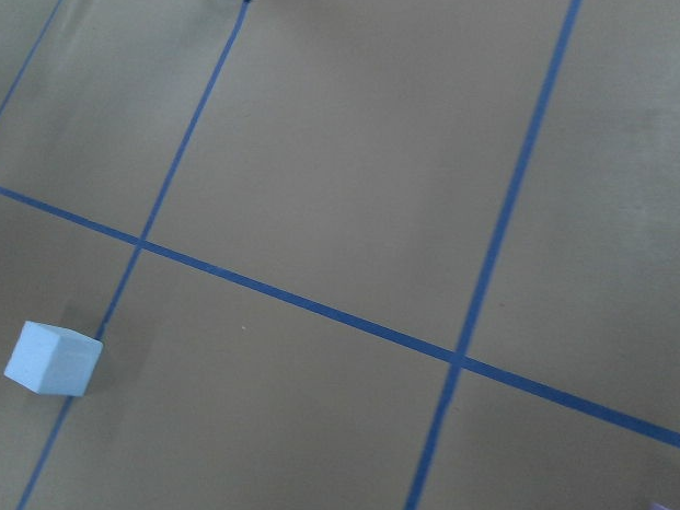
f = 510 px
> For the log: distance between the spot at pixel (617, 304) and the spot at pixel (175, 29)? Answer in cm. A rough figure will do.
roughly 65 centimeters
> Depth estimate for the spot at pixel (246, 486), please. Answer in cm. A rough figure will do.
roughly 47 centimeters
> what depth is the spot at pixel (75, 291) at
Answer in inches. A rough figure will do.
roughly 25 inches
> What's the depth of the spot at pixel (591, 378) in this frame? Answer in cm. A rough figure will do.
roughly 40 centimeters
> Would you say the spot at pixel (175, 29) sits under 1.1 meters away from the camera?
yes
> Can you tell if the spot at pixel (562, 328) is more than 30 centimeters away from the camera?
yes
